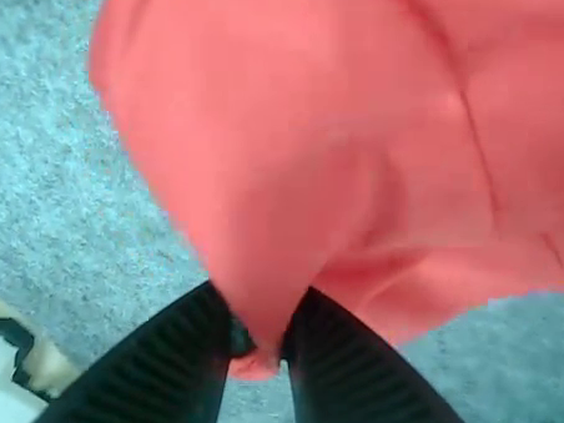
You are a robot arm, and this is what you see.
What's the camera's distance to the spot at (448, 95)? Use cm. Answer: ~14.0 cm
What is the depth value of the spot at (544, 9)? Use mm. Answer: ~125 mm
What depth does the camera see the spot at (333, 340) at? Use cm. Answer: ~11.1 cm
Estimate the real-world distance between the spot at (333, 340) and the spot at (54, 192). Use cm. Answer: ~13.0 cm
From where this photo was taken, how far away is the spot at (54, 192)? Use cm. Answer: ~20.0 cm
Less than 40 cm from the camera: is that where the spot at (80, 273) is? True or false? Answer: true
